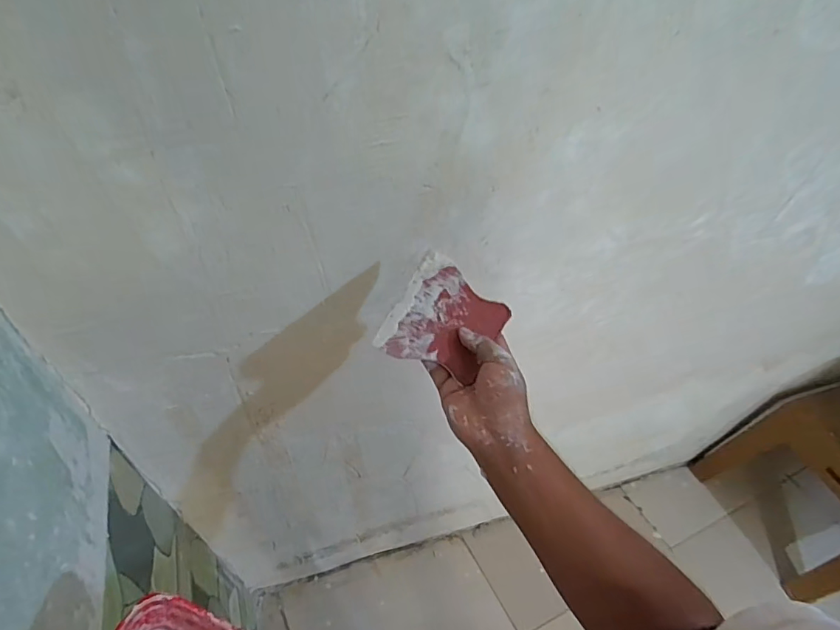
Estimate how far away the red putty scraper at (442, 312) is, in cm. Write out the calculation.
Edge pixels: (452, 262), (392, 357)
True span ~ 11.3 cm
Span in pixels = sqrt((452 - 392)**2 + (357 - 262)**2) = 112 px
Focal length ~ 470 px
Depth = focal length * true span / span in pixels = 470 * 11.3 / 112 = 47.4 cm
